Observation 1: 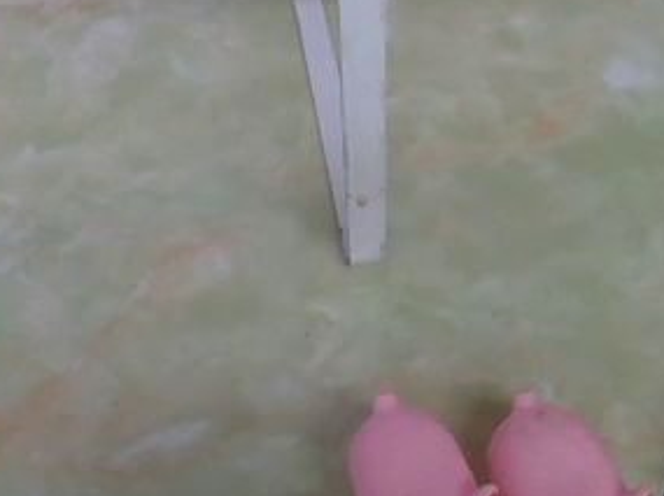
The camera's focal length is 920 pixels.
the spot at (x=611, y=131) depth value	337 mm
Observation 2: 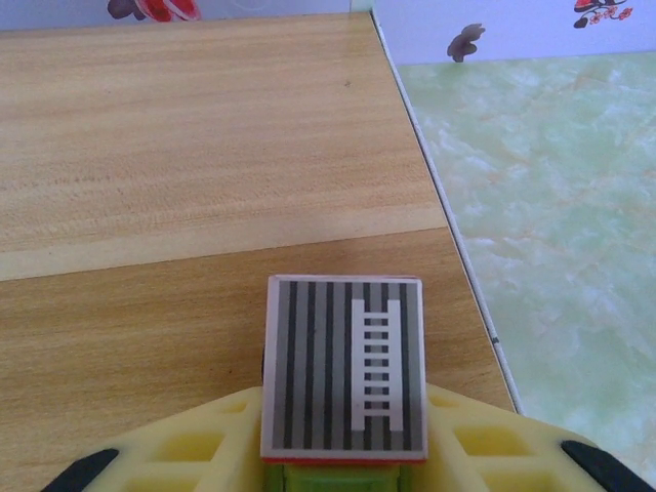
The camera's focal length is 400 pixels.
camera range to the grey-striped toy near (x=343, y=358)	64 mm
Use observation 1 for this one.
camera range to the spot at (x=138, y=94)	351 mm
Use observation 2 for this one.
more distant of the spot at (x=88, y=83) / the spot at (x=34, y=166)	the spot at (x=88, y=83)
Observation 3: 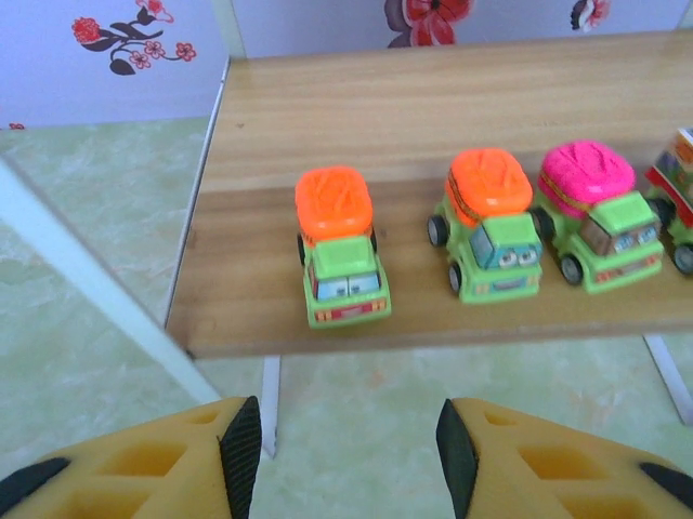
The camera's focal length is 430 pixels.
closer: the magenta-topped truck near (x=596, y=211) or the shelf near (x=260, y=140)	the magenta-topped truck
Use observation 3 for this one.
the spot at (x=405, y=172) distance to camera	199 mm
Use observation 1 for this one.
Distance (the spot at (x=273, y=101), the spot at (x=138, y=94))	54 mm
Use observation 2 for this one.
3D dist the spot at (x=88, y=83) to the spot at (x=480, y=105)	349 mm
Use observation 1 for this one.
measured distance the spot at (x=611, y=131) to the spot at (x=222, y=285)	151 mm
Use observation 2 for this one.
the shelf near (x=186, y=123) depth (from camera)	144 mm
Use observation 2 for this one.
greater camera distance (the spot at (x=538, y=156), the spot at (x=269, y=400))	the spot at (x=538, y=156)
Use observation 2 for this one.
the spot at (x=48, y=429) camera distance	94 mm
